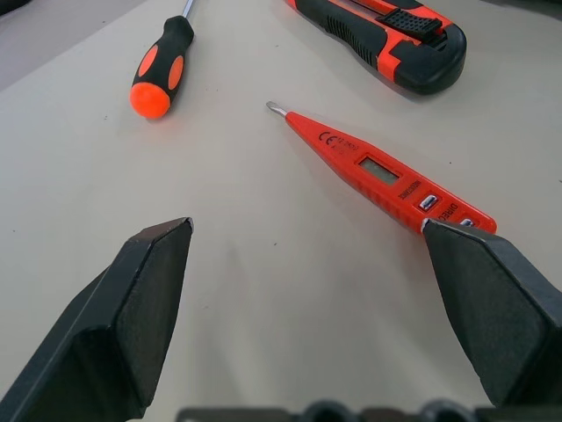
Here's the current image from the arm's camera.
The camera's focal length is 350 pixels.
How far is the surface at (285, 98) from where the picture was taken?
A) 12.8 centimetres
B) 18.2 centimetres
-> B) 18.2 centimetres
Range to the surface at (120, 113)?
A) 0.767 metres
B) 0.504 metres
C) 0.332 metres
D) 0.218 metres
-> D) 0.218 metres
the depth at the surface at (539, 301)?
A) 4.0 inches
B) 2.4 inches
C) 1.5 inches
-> B) 2.4 inches
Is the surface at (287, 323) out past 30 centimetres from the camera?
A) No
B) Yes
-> A) No
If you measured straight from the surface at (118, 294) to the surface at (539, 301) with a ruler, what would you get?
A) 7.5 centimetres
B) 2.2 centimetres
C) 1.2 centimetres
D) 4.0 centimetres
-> A) 7.5 centimetres
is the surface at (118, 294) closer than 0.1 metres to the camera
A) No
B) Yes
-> B) Yes
